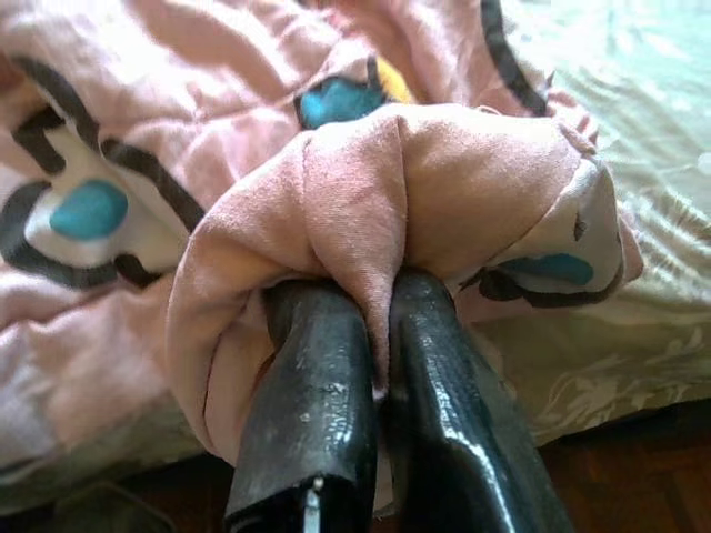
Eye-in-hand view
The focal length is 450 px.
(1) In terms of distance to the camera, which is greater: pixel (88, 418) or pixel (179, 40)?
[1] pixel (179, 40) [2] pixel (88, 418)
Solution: [1] pixel (179, 40)
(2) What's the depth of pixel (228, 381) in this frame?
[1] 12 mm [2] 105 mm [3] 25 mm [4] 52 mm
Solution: [2] 105 mm
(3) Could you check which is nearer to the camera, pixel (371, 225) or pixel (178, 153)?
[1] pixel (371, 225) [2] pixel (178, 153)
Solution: [1] pixel (371, 225)
